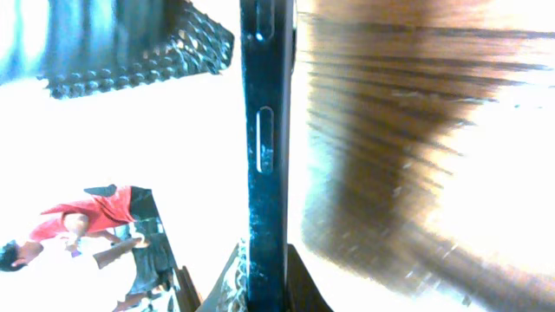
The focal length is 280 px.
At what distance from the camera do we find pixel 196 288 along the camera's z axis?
1.264 feet

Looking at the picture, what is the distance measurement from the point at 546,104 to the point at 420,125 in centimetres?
2.9

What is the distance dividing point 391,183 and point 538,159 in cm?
4.0

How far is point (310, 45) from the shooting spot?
0.12 meters

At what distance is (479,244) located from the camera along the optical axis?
2.92 inches

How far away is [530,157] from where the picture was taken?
63 mm

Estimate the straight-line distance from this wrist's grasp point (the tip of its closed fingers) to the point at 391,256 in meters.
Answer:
0.04

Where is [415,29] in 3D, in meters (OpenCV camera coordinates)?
(0.042, -0.037, 0.083)

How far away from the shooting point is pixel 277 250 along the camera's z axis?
0.211 ft

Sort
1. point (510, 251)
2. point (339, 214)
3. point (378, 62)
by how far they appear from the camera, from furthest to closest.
point (339, 214)
point (378, 62)
point (510, 251)

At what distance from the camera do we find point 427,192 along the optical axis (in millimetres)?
86

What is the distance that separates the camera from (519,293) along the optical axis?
0.07 m

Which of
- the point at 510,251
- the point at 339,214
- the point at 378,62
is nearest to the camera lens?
the point at 510,251

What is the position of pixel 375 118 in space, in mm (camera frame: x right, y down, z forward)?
(35, -13, 99)

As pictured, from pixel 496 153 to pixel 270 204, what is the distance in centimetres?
5.7

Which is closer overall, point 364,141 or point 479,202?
point 479,202

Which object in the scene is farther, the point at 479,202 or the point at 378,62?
the point at 378,62

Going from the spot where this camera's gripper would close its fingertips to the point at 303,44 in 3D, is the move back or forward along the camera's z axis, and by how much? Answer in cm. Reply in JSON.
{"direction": "forward", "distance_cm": 3.3}

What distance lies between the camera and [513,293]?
6.9 centimetres

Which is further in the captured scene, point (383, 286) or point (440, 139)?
point (383, 286)

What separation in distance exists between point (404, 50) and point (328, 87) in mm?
36

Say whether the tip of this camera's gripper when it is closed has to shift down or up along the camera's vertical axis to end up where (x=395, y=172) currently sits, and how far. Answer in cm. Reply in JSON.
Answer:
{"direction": "up", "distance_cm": 2.9}

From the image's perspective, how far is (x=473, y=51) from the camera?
0.232ft

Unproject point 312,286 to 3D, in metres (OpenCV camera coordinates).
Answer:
(0.009, 0.030, 0.064)

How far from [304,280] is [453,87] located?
64mm

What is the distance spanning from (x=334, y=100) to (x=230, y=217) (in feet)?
0.50

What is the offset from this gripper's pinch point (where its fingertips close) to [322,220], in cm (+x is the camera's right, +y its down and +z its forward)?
(2.2, -0.4, 3.6)
